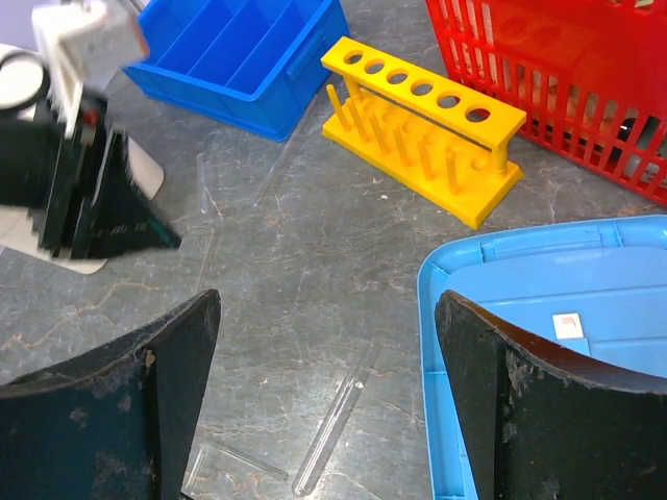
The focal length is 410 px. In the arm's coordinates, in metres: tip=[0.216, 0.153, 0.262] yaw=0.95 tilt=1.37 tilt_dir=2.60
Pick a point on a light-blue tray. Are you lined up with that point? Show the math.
Light-blue tray: pixel (542, 282)
Where the gripper would land if lowered straight down: (424, 388)
Error right in the picture ≈ 0.112 m
Error up in the picture ≈ 0.082 m
Picture right, in the arm's axes = (cos(yaw), sin(yaw)) = (cos(0.95), sin(0.95)) = (0.582, 0.813)
Picture up, in the arm's axes = (-sin(yaw), cos(yaw)) = (-0.813, 0.582)
Move = error right × picture right + error up × picture up = 0.112 × (0.582, 0.813) + 0.082 × (-0.813, 0.582) = (-0.001, 0.139) m
Goal = tip + move = (0.216, 0.153) + (-0.001, 0.139) = (0.215, 0.292) m
Length of the move = √((-0.001)² + 0.139²) = 0.139 m
Lined up (within 0.02 m)? 0.139 ≥ 0.02, so no
